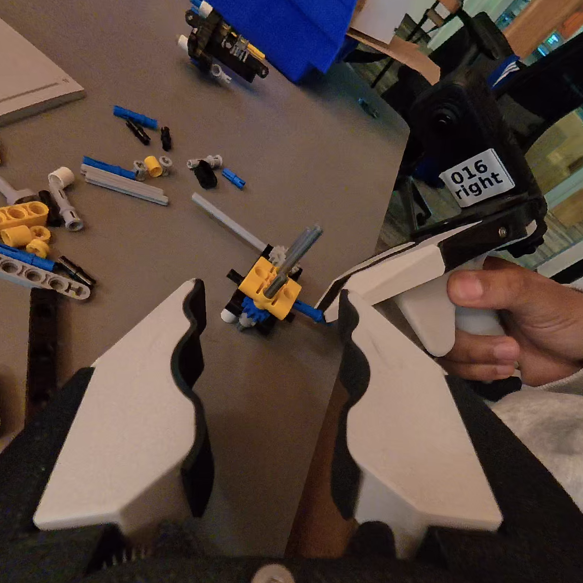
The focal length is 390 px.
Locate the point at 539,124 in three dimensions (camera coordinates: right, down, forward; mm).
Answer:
(1004, -661, 1683)

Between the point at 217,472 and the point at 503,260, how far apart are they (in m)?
0.212

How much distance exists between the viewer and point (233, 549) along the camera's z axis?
131mm

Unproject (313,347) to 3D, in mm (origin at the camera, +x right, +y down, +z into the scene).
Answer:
(12, 33, 214)

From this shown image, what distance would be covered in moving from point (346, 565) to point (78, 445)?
0.172 feet

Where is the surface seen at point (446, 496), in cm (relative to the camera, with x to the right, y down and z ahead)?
(2.6, 3.5, 6.3)

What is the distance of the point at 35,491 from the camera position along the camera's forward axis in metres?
0.061

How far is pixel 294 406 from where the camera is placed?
0.600ft

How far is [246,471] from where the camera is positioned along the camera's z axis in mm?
150

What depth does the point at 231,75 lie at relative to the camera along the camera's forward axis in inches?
13.37

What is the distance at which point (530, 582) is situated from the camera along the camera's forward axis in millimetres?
52

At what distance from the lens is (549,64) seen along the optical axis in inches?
53.84

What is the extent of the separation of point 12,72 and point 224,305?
0.503ft

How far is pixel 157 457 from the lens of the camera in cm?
6.8

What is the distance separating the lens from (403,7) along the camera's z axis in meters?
0.399

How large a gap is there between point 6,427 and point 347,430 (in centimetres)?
10.9
